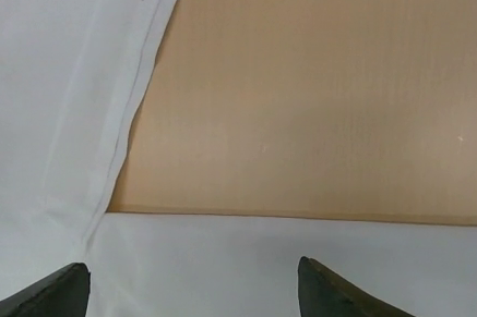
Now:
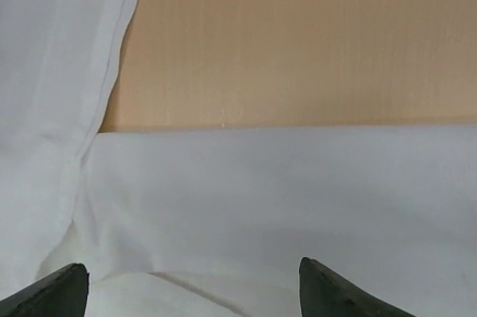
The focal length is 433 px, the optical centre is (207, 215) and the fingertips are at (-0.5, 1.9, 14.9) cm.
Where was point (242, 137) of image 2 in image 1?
[250, 224]
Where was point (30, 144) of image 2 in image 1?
[37, 219]
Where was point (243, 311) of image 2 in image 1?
out of view
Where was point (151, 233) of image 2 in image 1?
[156, 316]
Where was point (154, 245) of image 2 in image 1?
out of view
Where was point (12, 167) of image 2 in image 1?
[19, 240]
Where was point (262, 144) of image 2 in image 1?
[270, 232]
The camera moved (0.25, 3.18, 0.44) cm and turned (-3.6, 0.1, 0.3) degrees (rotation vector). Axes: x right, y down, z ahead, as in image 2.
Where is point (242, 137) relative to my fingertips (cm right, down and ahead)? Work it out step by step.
Same point in image 1: (250, 224)
Lens distortion: small
With the camera's turn undone = (250, 224) rotated by (3.6, -0.1, -0.3) degrees = (249, 197)
Shift in y = 197 - 137 = 60 px
Pixels from centre = 197 - 215 = -18 px
Depth = (focal length * move down - pixels from centre * move ahead) / shift = (433 * 3.18 - (-18) * 0.44) / 60 = (1376.94 - (-7.92)) / 60 = 1384.86 / 60 = 23.1 cm
Right of the camera = (x - centre x) * depth / focal length = (242 - 207) * 23.1 / 433 = 1.9 cm
Down from the camera = (y - centre y) * depth / focal length = (137 - 215) * 23.1 / 433 = -4.2 cm
Offset = (right, down, depth) - fingertips = (1.9, -4.2, 23.1) - (-0.5, 1.9, 14.9) = (2.4, -6.1, 8.2) cm
Between the fingers? no
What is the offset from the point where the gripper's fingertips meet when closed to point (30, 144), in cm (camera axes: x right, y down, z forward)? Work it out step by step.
Same point in image 1: (37, 219)
Lens distortion: small
With the camera's turn undone = (37, 219) rotated by (3.6, -0.1, -0.3) degrees = (36, 193)
Shift in y = 193 - 144 = 49 px
Pixels from centre = 193 - 215 = -22 px
Depth = (focal length * move down - pixels from centre * move ahead) / shift = (433 * 3.18 - (-22) * 0.44) / 49 = (1376.94 - (-9.68)) / 49 = 1386.62 / 49 = 28.3 cm
Right of the camera = (x - centre x) * depth / focal length = (30 - 207) * 28.3 / 433 = -11.6 cm
Down from the camera = (y - centre y) * depth / focal length = (144 - 215) * 28.3 / 433 = -4.6 cm
Offset = (right, down, depth) - fingertips = (-11.6, -4.6, 28.3) - (-0.5, 1.9, 14.9) = (-11.1, -6.5, 13.4) cm
Between the fingers? no
